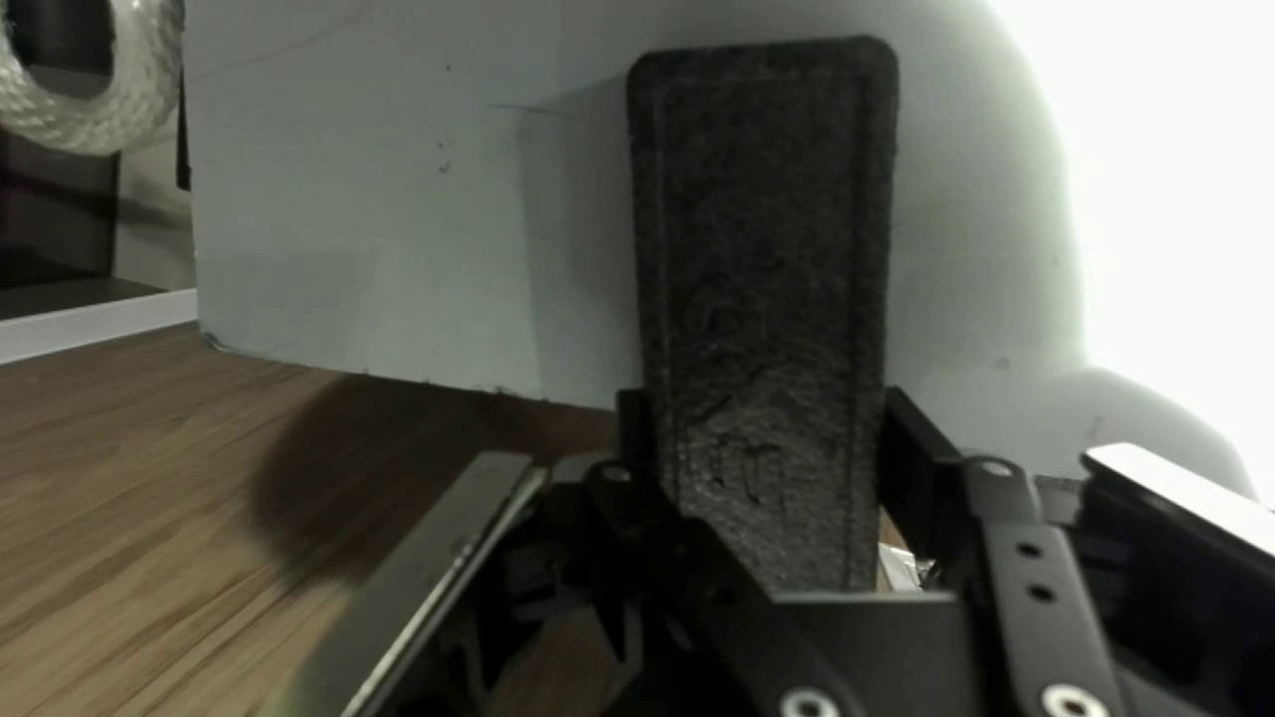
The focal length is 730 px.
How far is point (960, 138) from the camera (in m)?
0.155
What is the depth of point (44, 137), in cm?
23.6
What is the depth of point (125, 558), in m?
0.529
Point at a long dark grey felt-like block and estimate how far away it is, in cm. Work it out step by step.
Location: (759, 118)
Opposite edges: (641, 318), (884, 313)
Span in the image = √((884 − 641)² + (318 − 313)²) = 243 px
True span ≈ 5.0 cm
Distance from the camera = focal length × true span ÷ span in the image = 730 × 5.0 ÷ 243 = 15.0 cm
